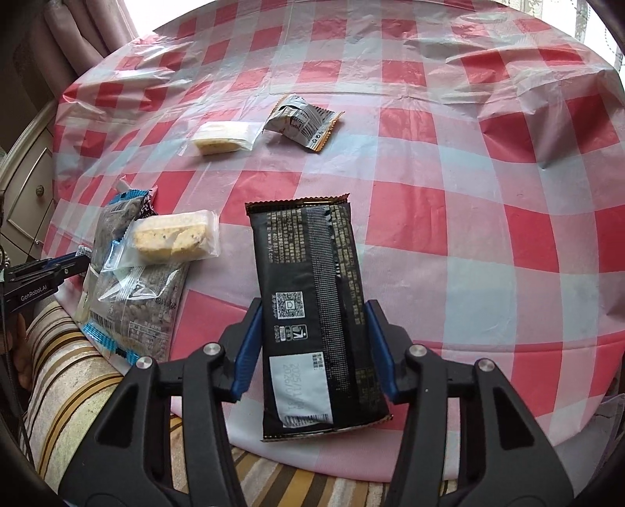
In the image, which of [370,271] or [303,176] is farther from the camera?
[303,176]

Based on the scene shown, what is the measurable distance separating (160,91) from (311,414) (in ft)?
1.782

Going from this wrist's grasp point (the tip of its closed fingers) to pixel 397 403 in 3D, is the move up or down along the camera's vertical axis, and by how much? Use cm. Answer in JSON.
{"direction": "down", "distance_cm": 1.8}

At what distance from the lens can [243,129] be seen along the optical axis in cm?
21.3

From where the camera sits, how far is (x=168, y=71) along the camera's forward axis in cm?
33.2

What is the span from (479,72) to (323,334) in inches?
12.80

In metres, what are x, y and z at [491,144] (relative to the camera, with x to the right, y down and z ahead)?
(0.177, -0.100, 0.180)

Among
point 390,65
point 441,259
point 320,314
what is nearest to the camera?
point 320,314

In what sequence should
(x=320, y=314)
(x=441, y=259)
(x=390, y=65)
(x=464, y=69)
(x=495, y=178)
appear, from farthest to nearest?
(x=390, y=65) > (x=464, y=69) > (x=495, y=178) > (x=441, y=259) > (x=320, y=314)

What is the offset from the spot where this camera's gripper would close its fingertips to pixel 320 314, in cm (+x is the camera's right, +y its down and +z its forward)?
(0.0, -0.2, -1.9)

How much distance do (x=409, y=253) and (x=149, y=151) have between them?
0.339 m

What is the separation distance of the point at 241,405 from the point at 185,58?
0.582 metres

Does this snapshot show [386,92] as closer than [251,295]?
No

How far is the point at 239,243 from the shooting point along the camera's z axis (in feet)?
0.540

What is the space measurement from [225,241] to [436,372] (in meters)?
0.155

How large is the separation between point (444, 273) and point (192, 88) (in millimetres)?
473

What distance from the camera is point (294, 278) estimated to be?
0.117m

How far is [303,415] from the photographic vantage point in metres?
0.092

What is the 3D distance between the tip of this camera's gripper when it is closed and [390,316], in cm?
4.2

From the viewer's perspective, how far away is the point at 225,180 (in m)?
0.197

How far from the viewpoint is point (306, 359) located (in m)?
0.102

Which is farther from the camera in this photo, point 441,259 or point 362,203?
point 362,203

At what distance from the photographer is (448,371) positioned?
0.216ft

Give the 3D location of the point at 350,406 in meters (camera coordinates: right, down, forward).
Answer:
(0.016, 0.078, 0.094)

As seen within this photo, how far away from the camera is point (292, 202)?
13.5 cm

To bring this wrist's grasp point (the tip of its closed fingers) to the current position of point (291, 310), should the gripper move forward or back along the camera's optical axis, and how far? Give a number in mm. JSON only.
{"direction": "back", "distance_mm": 19}

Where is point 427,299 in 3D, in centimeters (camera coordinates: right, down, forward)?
(6.6, 3.4, 13.0)
